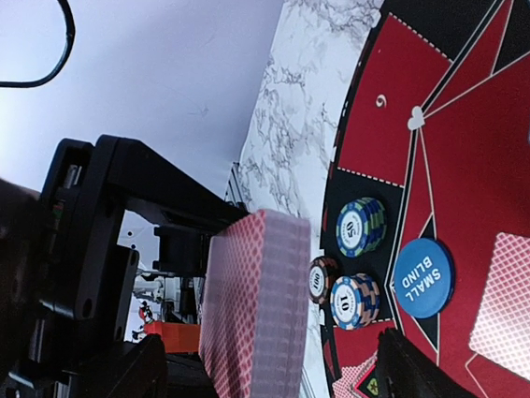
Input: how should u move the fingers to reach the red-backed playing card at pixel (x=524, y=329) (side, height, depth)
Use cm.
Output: 11.6 centimeters right, then 1.7 centimeters down, then 0.4 centimeters forward
